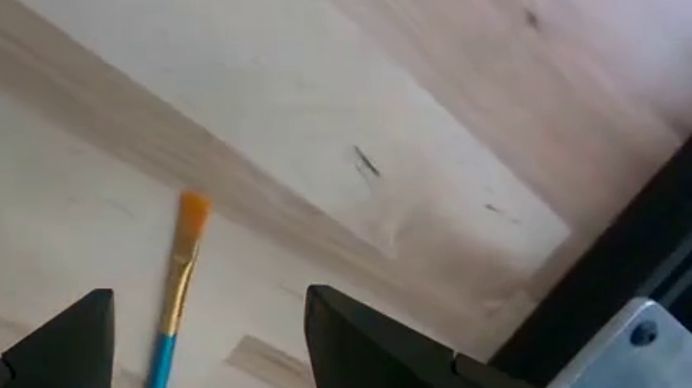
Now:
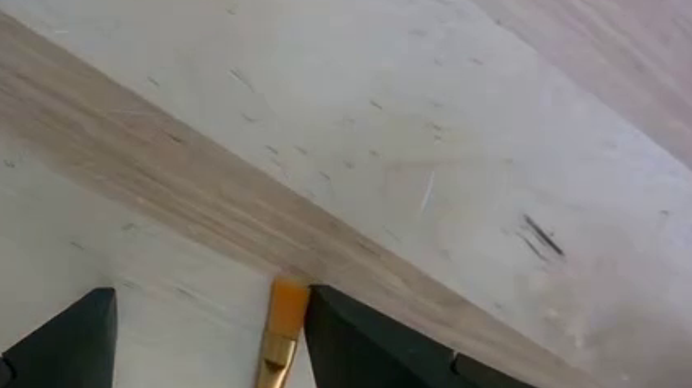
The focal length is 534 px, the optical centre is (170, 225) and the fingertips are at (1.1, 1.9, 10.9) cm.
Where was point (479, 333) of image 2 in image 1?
[326, 233]
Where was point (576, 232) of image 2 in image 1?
[389, 158]
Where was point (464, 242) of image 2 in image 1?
[316, 166]
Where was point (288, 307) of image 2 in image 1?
[193, 216]
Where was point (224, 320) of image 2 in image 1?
[143, 224]
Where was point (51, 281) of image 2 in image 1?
[9, 195]
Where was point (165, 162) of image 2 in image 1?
[102, 101]
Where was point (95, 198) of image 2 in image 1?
[47, 128]
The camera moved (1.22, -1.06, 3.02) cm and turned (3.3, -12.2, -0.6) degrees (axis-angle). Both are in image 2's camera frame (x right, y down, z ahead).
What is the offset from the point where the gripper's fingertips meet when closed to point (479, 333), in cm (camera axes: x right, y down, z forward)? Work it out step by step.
Match in image 1: (326, 233)
Lens distortion: small
Corrected for the turn = (326, 233) rotated by (-3.3, 12.2, 0.6) degrees = (460, 269)
Shift in y = 269 - 333 = -64 px
Pixels from centre = 269 - 225 = 44 px
Depth = (focal length * move down - pixels from centre * move ahead) / shift = (534 * (-1.06) - 44 * 3.02) / (-64) = (-566.04 - 132.88) / (-64) = -698.92 / (-64) = 10.9 cm
Right of the camera = (x - centre x) * depth / focal length = (479 - 170) * 10.9 / 534 = 6.3 cm
Down from the camera = (y - centre y) * depth / focal length = (333 - 225) * 10.9 / 534 = 2.2 cm
From the fingertips = (right, down, depth) - fingertips = (6.3, 2.2, 10.9) - (1.1, 1.9, 10.9) = (5.2, 0.3, 0.0) cm
Between the fingers? no
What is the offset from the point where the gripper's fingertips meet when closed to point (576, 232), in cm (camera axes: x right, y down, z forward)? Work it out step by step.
Match in image 1: (389, 158)
Lens distortion: small
Corrected for the turn = (389, 158) rotated by (-3.3, 12.2, 0.6) degrees = (536, 186)
Shift in y = 186 - 232 = -46 px
Pixels from centre = 186 - 225 = -39 px
Depth = (focal length * move down - pixels from centre * move ahead) / shift = (534 * (-1.06) - (-39) * 3.02) / (-46) = (-566.04 - (-117.78)) / (-46) = -448.26 / (-46) = 9.7 cm
Right of the camera = (x - centre x) * depth / focal length = (576 - 170) * 9.7 / 534 = 7.4 cm
Down from the camera = (y - centre y) * depth / focal length = (232 - 225) * 9.7 / 534 = 0.1 cm
From the fingertips = (right, down, depth) - fingertips = (7.4, 0.1, 9.7) - (1.1, 1.9, 10.9) = (6.3, -1.8, -1.2) cm
Between the fingers? no
